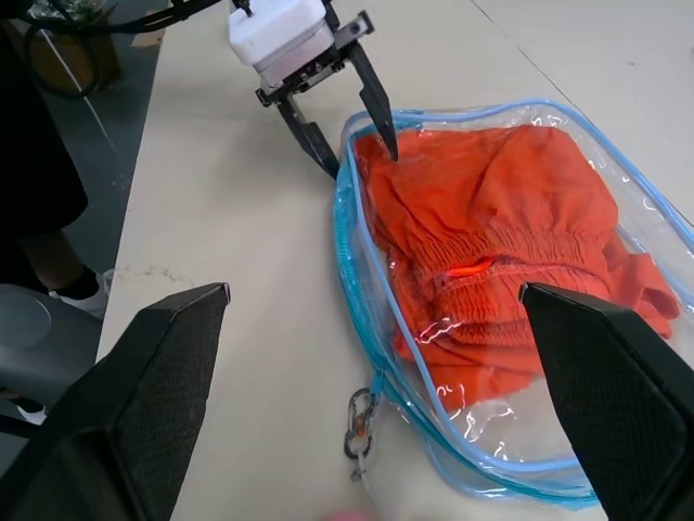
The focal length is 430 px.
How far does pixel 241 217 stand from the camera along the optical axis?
29.9 centimetres

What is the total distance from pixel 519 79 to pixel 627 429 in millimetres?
452

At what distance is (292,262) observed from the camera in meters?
0.27

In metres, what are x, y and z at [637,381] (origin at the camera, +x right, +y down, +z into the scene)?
(0.044, 0.018, 0.063)

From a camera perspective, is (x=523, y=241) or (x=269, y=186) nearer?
(x=523, y=241)

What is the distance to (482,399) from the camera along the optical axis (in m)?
0.20

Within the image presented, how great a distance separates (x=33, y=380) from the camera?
38.7 centimetres

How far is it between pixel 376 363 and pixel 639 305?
0.15 metres

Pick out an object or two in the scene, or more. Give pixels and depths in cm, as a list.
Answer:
- metal clip [358, 418]: 20.9 cm

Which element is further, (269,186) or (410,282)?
(269,186)

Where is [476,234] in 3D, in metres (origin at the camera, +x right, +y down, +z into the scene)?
(0.078, -0.014, 0.250)

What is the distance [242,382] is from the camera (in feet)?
0.73

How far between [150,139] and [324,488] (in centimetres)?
30.4

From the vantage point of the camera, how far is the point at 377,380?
21.6 cm

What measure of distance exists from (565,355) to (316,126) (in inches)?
9.88

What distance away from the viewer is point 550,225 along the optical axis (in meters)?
0.26

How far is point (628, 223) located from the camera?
291 millimetres

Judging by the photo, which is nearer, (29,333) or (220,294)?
(220,294)
